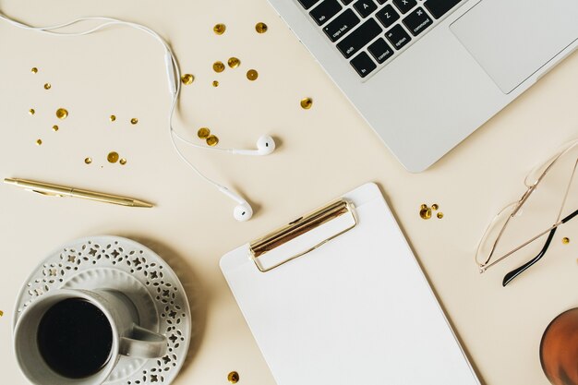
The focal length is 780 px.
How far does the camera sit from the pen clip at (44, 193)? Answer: 716 mm.
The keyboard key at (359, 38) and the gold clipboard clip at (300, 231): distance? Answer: 177 mm.
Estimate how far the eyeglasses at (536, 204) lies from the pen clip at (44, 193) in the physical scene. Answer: 452 mm.
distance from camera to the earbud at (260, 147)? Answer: 700 mm.
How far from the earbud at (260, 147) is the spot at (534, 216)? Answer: 258 mm.
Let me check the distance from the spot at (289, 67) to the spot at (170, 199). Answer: 163 mm.
